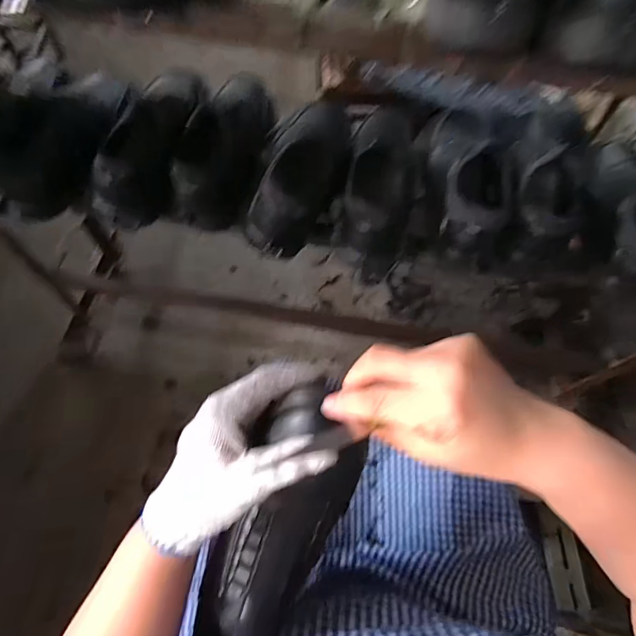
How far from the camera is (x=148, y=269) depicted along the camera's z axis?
1.15 meters

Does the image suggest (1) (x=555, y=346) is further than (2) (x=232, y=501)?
Yes

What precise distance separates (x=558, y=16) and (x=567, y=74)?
41 millimetres

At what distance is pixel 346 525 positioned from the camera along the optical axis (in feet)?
1.71

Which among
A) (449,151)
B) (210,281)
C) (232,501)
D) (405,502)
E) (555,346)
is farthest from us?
(210,281)

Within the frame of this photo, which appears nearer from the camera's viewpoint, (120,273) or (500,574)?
(500,574)

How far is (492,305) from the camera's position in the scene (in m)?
1.24

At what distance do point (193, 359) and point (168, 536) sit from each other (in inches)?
35.97

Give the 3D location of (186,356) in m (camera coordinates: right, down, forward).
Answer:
(-0.382, 0.111, 1.141)

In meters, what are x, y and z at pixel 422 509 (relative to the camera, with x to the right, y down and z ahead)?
(0.136, 0.248, 0.508)

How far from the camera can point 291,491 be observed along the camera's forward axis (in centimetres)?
28.7

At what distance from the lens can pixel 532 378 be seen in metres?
1.13

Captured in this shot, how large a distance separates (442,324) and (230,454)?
1.00 metres

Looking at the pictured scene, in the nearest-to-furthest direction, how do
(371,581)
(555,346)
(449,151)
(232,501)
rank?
(232,501), (371,581), (449,151), (555,346)

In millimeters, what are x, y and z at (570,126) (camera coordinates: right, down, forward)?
(463, -351, 719)

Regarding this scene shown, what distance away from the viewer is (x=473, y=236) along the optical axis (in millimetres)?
487

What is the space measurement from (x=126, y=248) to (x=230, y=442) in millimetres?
1026

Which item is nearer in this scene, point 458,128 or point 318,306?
point 458,128

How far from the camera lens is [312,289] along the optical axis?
123.2cm

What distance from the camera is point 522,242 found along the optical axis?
528mm

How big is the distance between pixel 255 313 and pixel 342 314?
0.870ft

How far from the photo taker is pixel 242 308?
3.905 feet

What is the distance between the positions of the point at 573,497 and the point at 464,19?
13.58 inches
